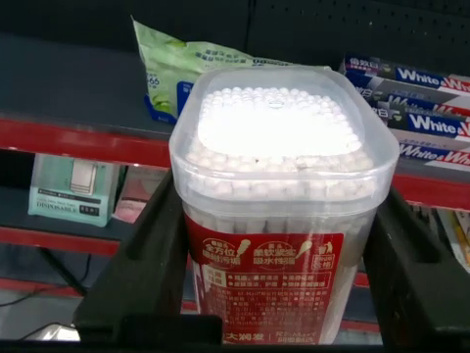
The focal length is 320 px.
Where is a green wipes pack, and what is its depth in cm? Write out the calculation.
Position in the image: (74, 182)
Edges: (32, 183), (114, 196)
Size in pixels = sqrt((114 - 32)**2 + (196 - 183)**2) = 83 px
Physical size ~ 18.2 cm
Distance = focal length * physical size / size in pixels = 320 * 18.2 / 83 = 70.2 cm
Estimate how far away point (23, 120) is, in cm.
38.2
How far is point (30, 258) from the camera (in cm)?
102.1
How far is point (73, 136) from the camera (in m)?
0.389
